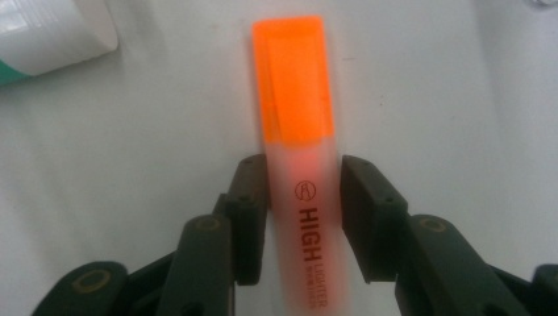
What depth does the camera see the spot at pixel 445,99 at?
11.4 cm

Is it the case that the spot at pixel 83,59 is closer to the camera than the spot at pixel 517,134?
yes

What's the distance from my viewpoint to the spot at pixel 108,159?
10.4 cm

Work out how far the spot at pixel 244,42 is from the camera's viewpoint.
10.3 cm

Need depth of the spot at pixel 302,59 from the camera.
9.3 cm

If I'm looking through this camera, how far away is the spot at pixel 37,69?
8.5 cm

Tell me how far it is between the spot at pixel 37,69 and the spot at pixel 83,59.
1.2 cm

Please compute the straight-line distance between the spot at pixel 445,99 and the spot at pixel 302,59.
6.4 cm

